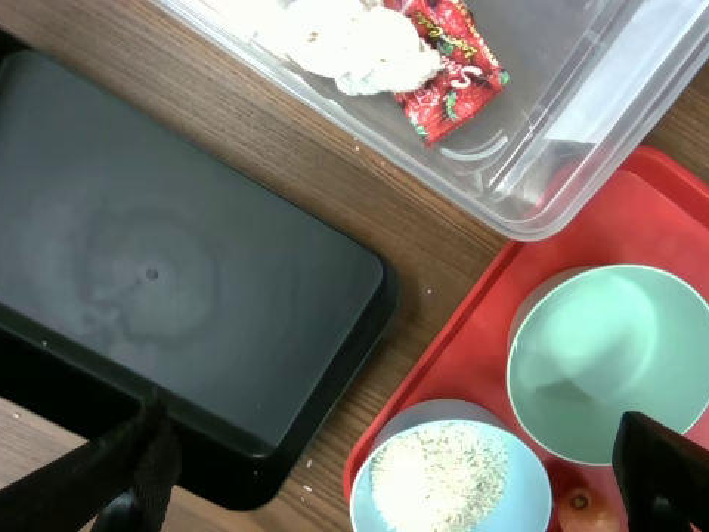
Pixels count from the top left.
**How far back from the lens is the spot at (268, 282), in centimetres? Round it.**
Around 30 cm

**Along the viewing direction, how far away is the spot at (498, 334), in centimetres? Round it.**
Around 30 cm

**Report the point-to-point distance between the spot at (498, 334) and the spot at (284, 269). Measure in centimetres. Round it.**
Around 14 cm

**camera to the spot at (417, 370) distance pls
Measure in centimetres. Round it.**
Around 30 cm

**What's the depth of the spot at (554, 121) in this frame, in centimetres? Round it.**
Around 25 cm

